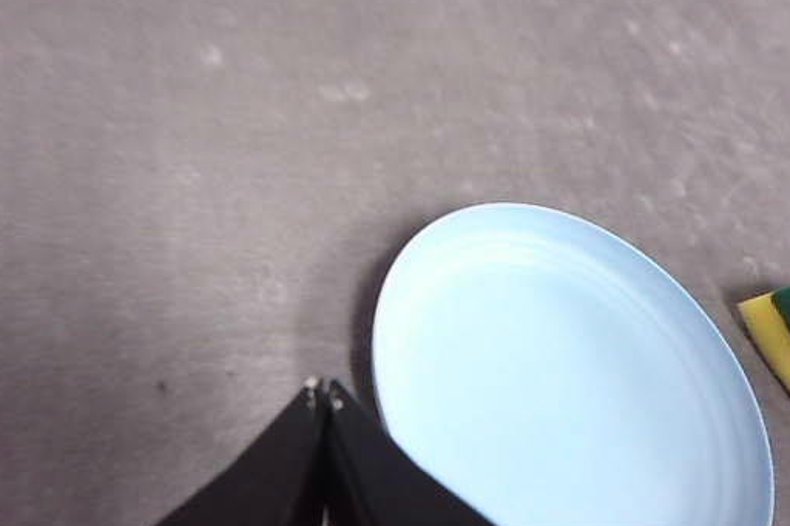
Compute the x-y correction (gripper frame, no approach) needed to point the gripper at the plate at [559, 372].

11.6 cm to the right; 10.0 cm down

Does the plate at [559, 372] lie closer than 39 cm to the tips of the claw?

yes

